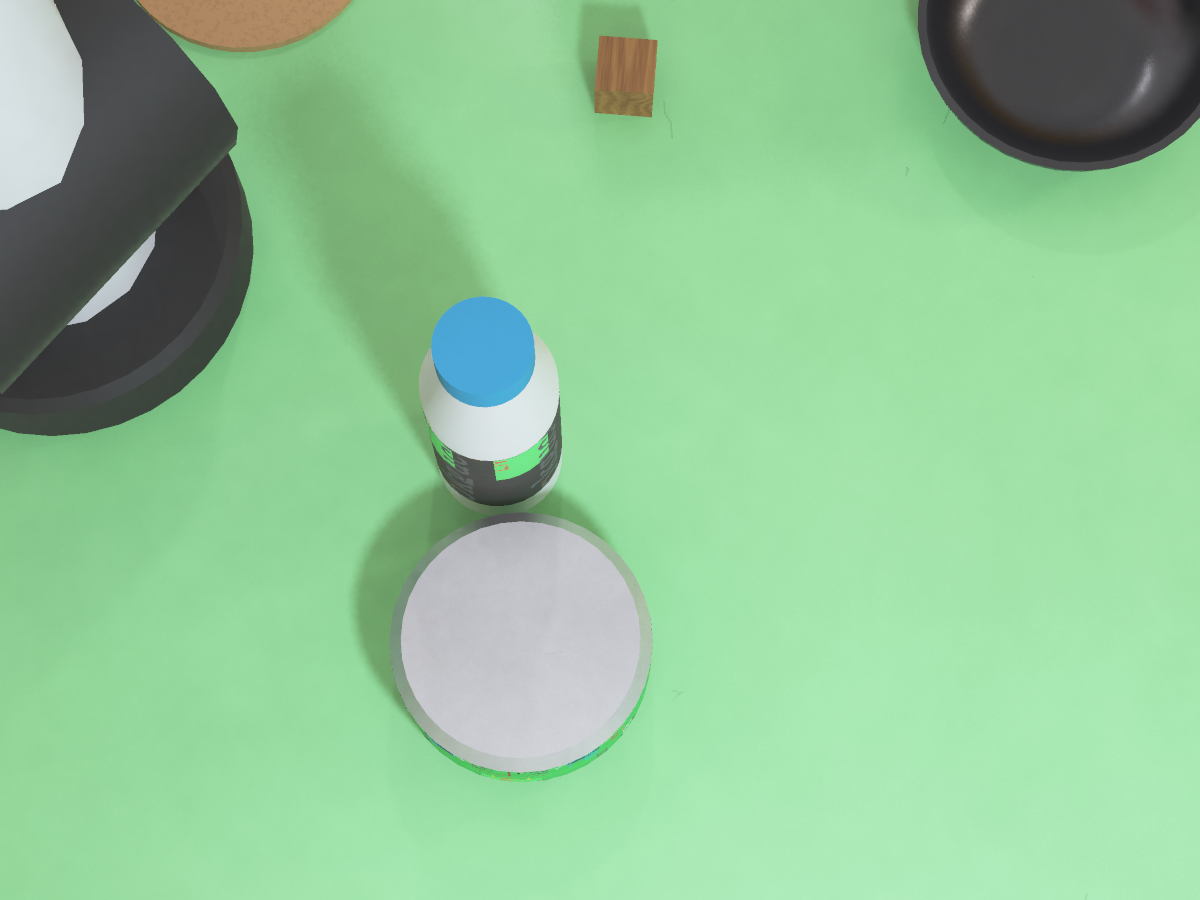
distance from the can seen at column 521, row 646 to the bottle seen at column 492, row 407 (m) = 0.094
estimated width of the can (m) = 0.084
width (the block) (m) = 0.020
